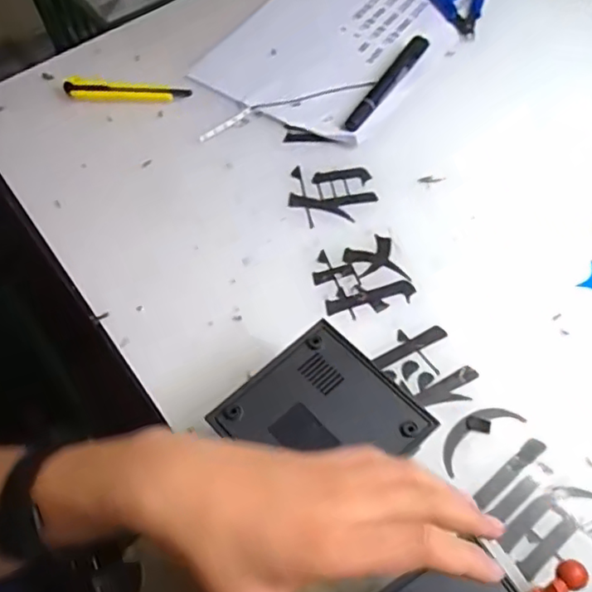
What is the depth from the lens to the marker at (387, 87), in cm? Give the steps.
Edge pixels: (425, 37), (348, 131)
Actual span across the view: about 12.1 cm
Span in pixels = sqrt((425 - 348)^2 + (131 - 37)^2) = 122 px
Focal length: about 570 px
Distance = focal length * actual span / span in pixels = 570 * 12.1 / 122 = 56.5 cm
